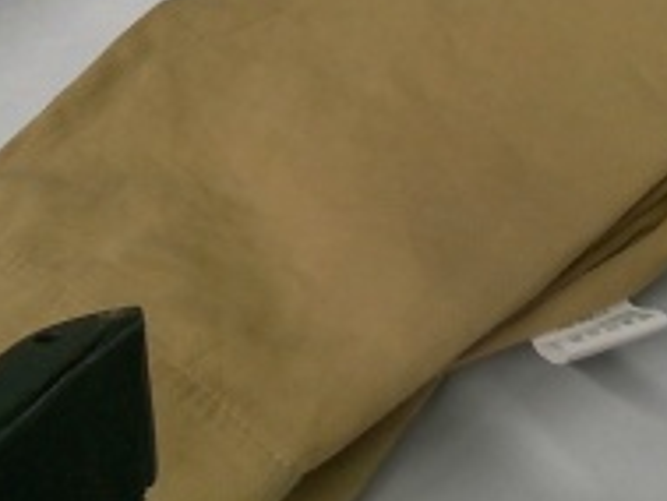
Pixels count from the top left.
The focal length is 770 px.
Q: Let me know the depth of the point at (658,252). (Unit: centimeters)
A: 16.7 cm
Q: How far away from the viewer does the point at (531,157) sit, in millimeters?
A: 183 mm
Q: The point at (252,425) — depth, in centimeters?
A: 15.2 cm
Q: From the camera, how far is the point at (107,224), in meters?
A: 0.203 m
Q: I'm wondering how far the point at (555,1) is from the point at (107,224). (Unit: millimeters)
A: 137 mm
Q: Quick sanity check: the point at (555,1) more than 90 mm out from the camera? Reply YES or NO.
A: YES
